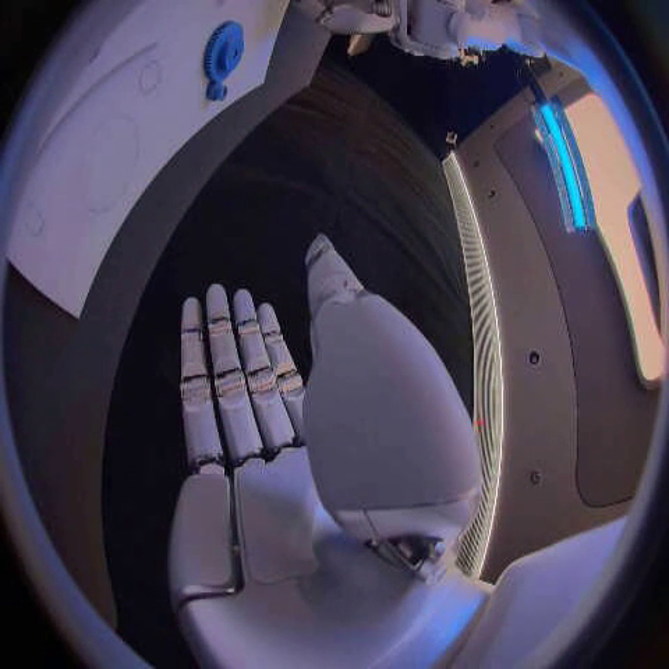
Input: Please identify which of point 410,135 and point 484,406 is nearest the camera.
Output: Point 484,406
Input: Please identify which of point 363,133 and point 438,184 is nearest the camera.
Output: Point 363,133
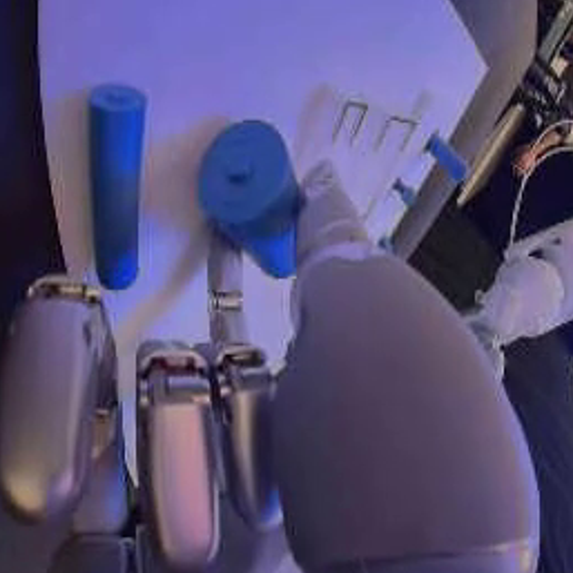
Input: Please identify which of point 161,302 and point 442,56 is nearest the camera.
Output: Point 161,302
Input: Please identify which of point 219,59 and point 491,32 is nearest the camera.
Output: Point 219,59
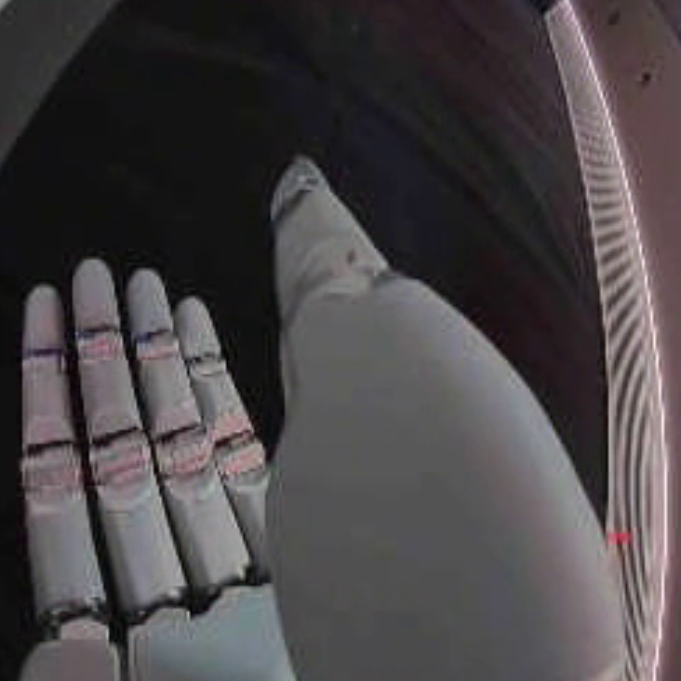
Input: Please identify which of point 514,163 and point 615,152 is nearest the camera.
Output: Point 514,163
Input: Please identify which of point 459,249 and point 556,157 is nearest the camera.
Output: Point 459,249
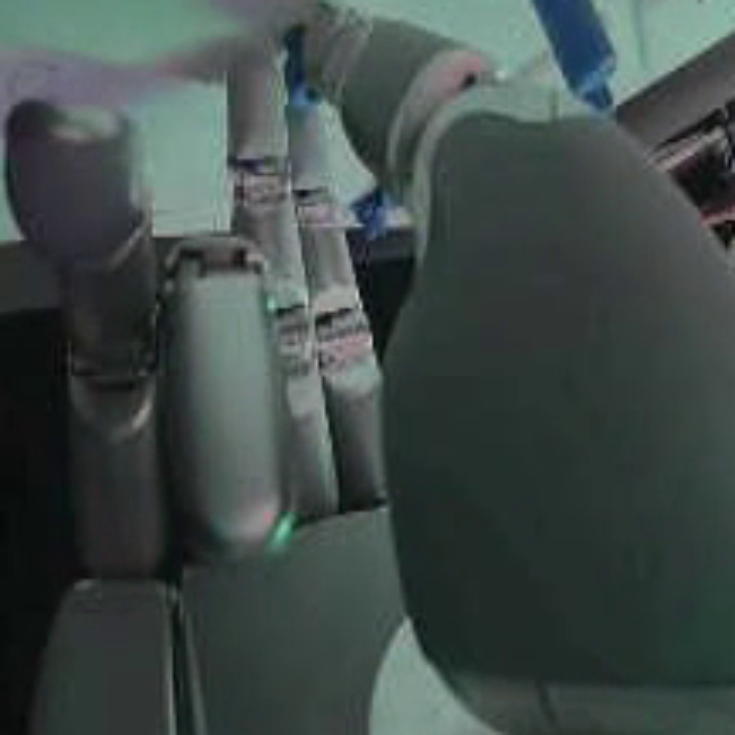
Input: Please identify which of point 567,62 and point 177,116 is nearest the camera.
Output: Point 567,62
Input: Please identify which of point 113,59 and point 343,167 is nearest the camera.
Output: Point 113,59
